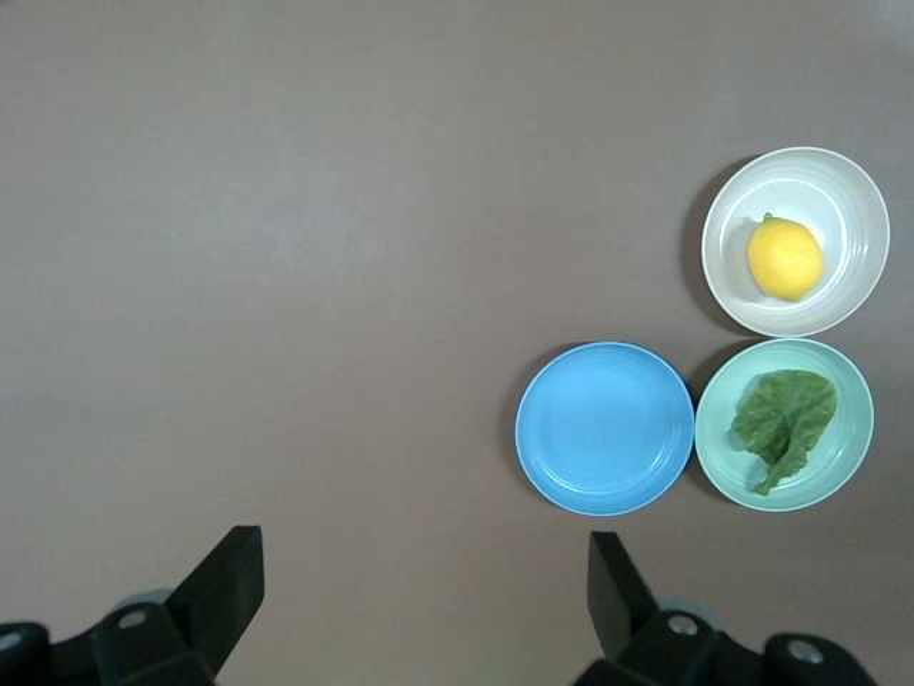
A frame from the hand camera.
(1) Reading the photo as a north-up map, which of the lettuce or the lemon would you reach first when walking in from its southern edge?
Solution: The lettuce
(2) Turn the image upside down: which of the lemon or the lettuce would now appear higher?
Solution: The lettuce
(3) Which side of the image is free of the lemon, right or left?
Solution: Left
